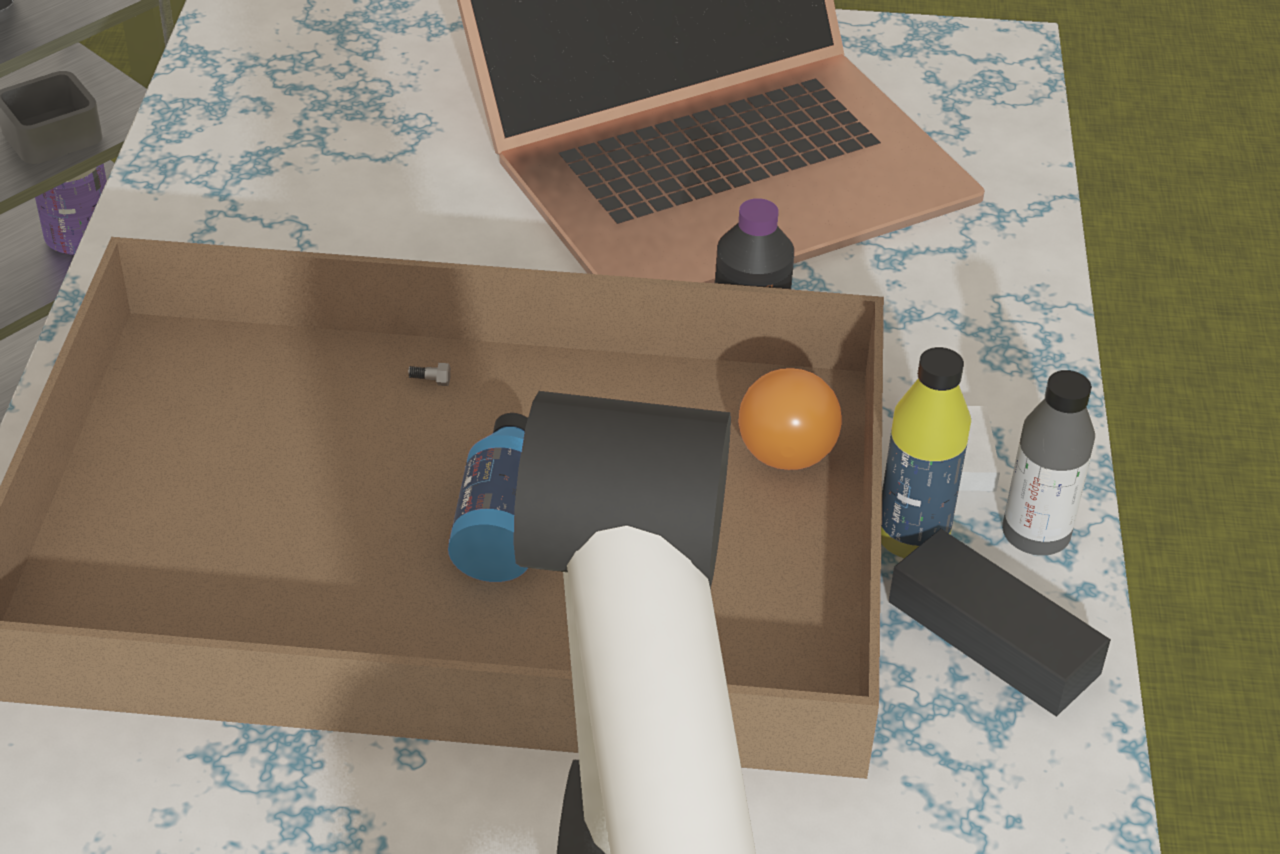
The distance separating the spot at x=911, y=376 and the bottle located at x=925, y=454 is roughly twenty-two centimetres.
The distance from the camera to the spot at x=165, y=600 is one hundred forty-five centimetres.
The straight-line distance between the spot at x=786, y=645 and the laptop located at x=697, y=128 is fifty-nine centimetres.
In camera coordinates, the laptop located at x=697, y=128 has a depth of one hundred eighty-five centimetres.
Measured from the camera, the spot at x=786, y=645 is one hundred forty-three centimetres away.
The scene depth at the bottle located at x=925, y=454 is one hundred forty-two centimetres.
Looking at the spot at x=911, y=376 and the block located at x=999, y=621, the camera sits closer to the block located at x=999, y=621.
